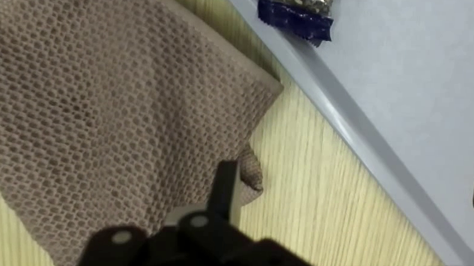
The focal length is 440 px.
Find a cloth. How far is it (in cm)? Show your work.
Location: (112, 99)
Endpoints: (18, 216), (177, 4)
Span in pixels = √((177 − 18)² + (216 − 4)²) = 265 px
Physical span ≈ 14.6 cm
Distance = focal length × physical span / span in pixels = 440 × 14.6 / 265 = 24.2 cm
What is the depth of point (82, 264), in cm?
9.5
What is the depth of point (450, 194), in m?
0.30
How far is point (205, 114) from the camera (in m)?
0.24
